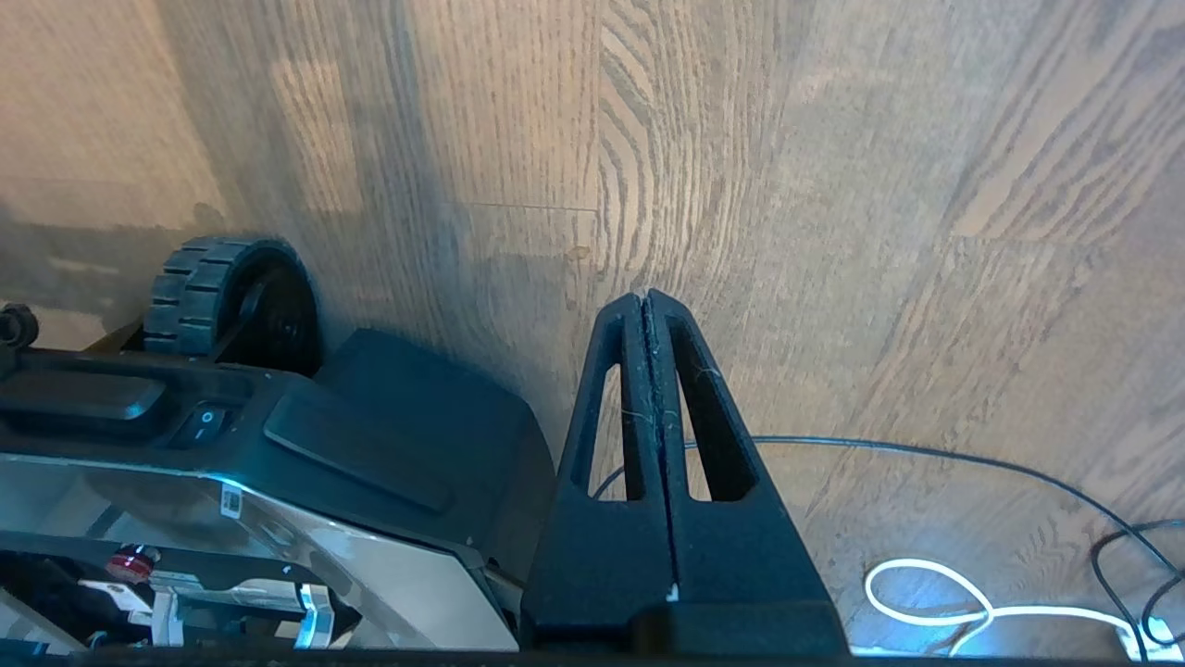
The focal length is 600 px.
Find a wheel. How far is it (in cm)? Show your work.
Location: (232, 311)
Edge pixels: (153, 287), (315, 309)
Apparent size = √((315 - 153)² + (309 - 287)²) = 163 px
Actual size ≈ 12.4 cm
Depth = focal length · actual size / apparent size = 600 · 12.4 / 163 = 45.6 cm
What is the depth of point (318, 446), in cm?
34.3
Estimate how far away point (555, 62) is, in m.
0.385
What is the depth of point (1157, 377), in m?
0.498
